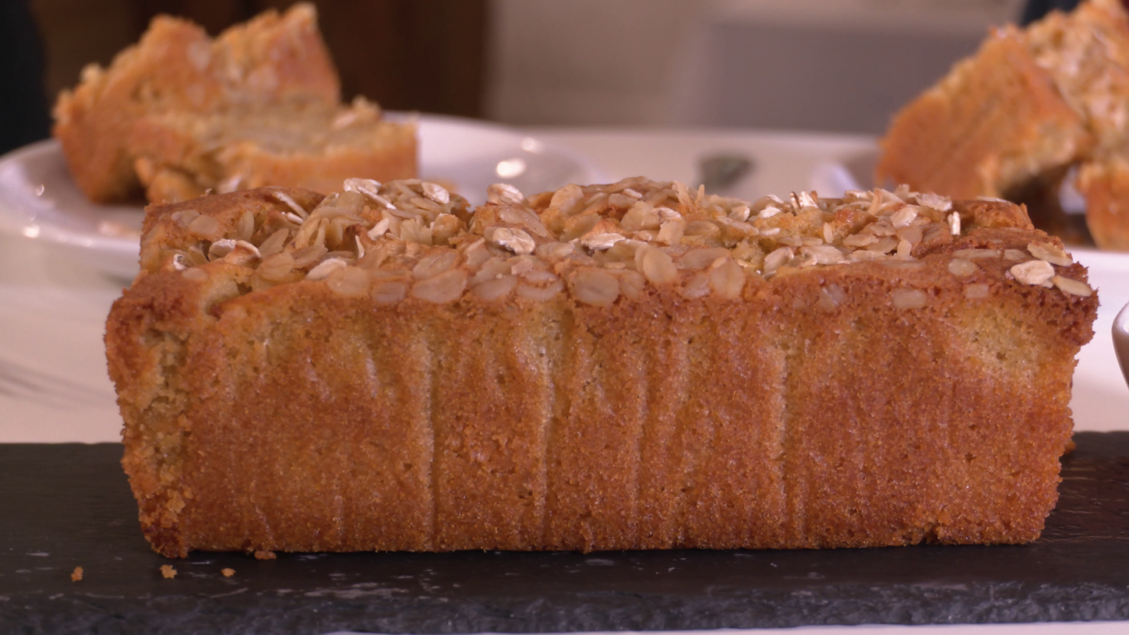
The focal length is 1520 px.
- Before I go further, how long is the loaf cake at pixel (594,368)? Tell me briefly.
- Measured along its longest side, the loaf cake at pixel (594,368) is about 21.5 centimeters.
